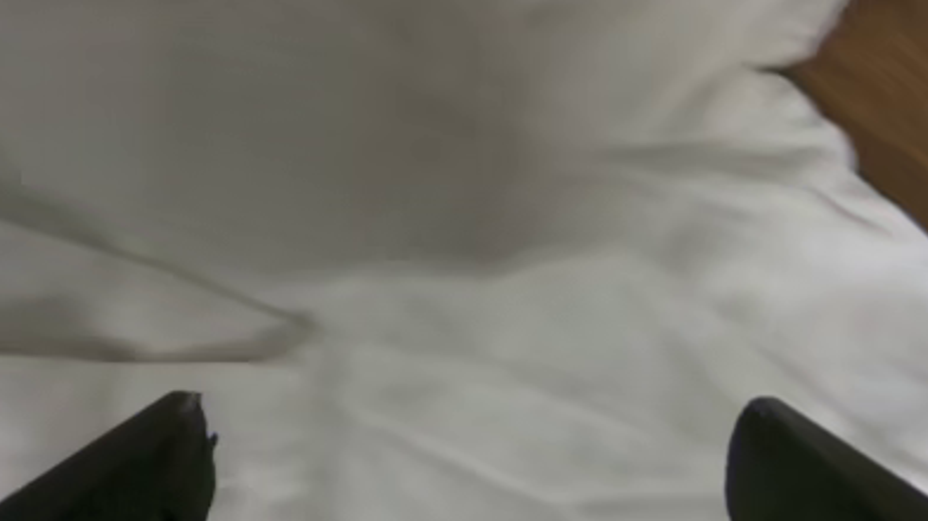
**Question:** What's the distance from my viewpoint to the white fabric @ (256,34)?
Options: 0.045 m | 0.172 m | 0.023 m | 0.088 m
**Answer:** 0.172 m

**Question:** What's the lateral misalignment of the white fabric relative to the jaws?
Options: right 0.048 m | left 0.048 m
**Answer:** left 0.048 m

**Question:** In the wrist cam, what up/down offset separates the end effector's pointing axis from the white fabric?
Options: down 0.024 m | up 0.024 m
**Answer:** up 0.024 m

